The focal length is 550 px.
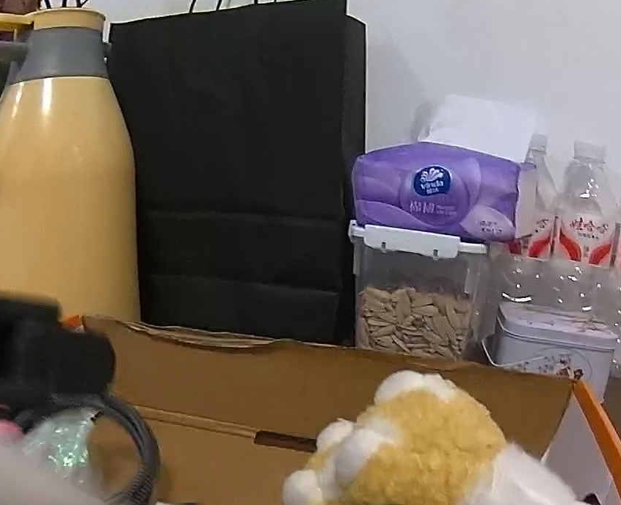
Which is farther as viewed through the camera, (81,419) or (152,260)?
(152,260)

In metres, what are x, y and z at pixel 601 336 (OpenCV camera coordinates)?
(0.245, 0.058, 0.410)

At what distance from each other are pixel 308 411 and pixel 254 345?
5.3 cm

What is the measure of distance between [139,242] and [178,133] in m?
0.12

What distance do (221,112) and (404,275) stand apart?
0.22 metres

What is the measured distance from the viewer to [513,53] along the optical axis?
0.51 metres

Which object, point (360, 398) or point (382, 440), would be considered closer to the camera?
point (382, 440)

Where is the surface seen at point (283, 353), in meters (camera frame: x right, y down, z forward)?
(-0.016, 0.060, 0.320)

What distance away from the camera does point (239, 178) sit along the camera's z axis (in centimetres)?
49.0

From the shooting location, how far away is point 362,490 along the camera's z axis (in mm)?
166

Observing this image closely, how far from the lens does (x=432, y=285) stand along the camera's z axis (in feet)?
1.42

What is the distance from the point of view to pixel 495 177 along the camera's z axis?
393 millimetres

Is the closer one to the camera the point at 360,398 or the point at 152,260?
the point at 360,398

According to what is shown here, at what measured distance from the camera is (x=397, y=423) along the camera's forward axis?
17.3cm

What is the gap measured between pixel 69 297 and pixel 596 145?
49.7 cm

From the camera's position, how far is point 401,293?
0.44m

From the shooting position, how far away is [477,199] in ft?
1.32
